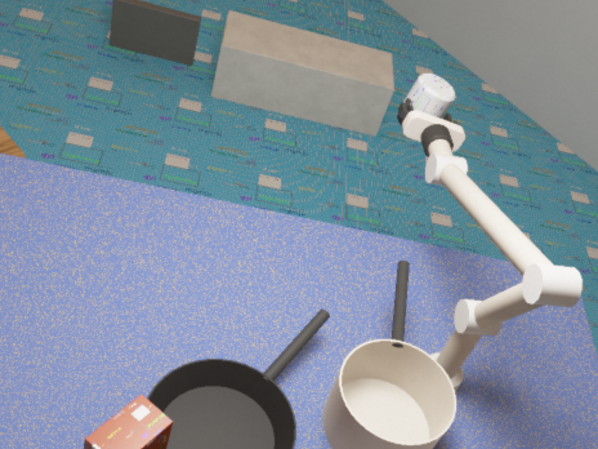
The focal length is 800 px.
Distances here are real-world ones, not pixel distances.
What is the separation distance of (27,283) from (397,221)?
1776mm

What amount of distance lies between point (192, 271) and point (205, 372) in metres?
0.241

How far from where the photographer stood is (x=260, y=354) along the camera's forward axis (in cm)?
140.1

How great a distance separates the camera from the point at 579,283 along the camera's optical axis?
1.092 meters

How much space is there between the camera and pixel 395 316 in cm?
137.7

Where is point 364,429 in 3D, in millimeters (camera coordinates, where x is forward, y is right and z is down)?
(1211, 100, 314)

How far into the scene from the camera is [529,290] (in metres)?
1.111

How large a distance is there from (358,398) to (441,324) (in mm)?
269

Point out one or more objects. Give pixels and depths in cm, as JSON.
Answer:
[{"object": "pan", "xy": [231, 417], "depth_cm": 129.5}, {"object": "pot", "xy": [388, 401], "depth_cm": 138.8}]

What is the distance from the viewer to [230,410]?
1303 mm

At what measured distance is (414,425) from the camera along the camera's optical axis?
1.367 m

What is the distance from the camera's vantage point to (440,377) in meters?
1.332

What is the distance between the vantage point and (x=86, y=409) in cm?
125.2

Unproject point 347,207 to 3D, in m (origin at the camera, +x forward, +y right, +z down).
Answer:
(2.945, 0.180, -0.064)
